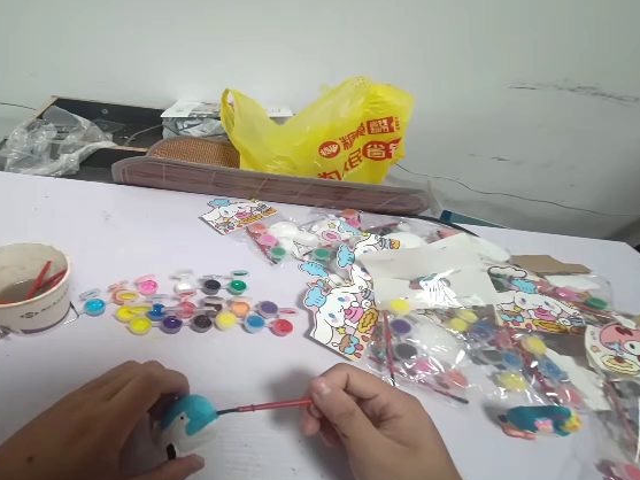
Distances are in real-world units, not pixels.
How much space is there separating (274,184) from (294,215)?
6.1 cm

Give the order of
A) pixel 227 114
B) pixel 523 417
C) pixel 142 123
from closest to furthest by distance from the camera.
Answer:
1. pixel 523 417
2. pixel 227 114
3. pixel 142 123

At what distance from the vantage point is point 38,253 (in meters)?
0.234

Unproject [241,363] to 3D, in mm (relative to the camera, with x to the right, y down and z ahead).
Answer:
(-65, 134, 299)

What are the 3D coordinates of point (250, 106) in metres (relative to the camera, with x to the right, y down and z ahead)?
(-0.111, -0.291, 0.571)

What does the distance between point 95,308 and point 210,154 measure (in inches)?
18.91

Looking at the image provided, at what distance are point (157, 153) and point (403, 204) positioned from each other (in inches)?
17.13

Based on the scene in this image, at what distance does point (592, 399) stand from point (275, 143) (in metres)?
0.500

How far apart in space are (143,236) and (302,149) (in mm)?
324

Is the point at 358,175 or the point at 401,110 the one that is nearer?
the point at 401,110

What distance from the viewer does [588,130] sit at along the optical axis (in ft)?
3.935

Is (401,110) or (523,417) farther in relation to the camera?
(401,110)

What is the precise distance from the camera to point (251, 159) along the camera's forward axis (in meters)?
0.571

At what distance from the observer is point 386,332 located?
1.162ft

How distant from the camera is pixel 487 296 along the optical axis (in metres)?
0.382

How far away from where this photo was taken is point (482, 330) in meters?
0.409

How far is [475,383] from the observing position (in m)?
0.372

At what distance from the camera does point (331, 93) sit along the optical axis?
58.0cm

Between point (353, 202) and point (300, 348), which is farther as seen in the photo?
point (353, 202)

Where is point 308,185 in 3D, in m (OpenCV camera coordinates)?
(-0.016, -0.091, 0.461)

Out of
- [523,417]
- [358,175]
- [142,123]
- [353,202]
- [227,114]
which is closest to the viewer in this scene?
[523,417]

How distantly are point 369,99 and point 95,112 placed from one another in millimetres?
637

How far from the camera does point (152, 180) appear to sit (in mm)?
427
